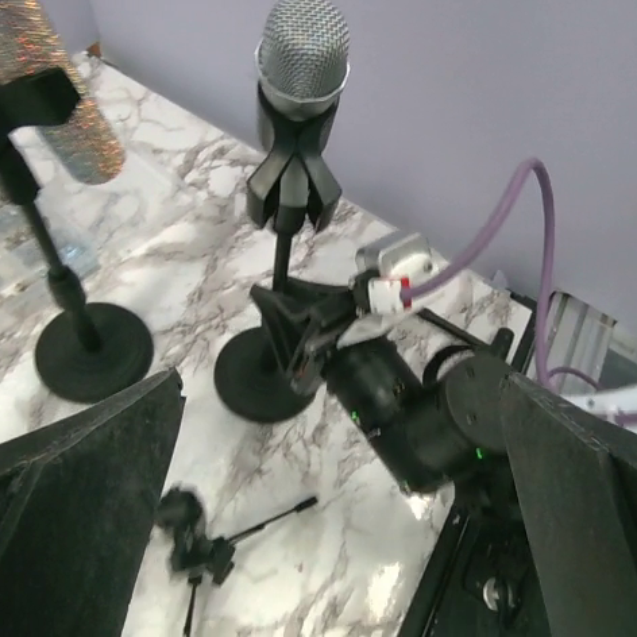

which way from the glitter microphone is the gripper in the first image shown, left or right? right
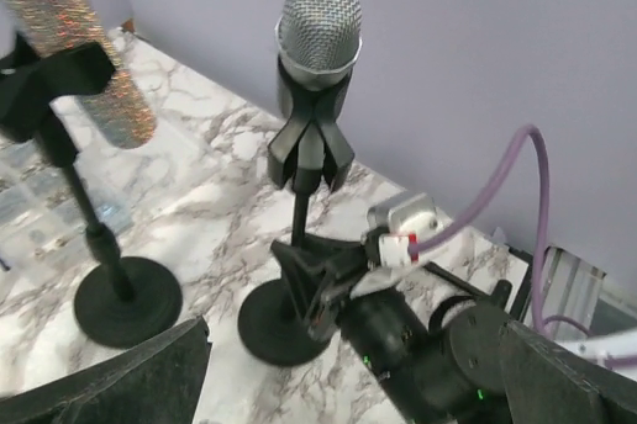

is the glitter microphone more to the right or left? left
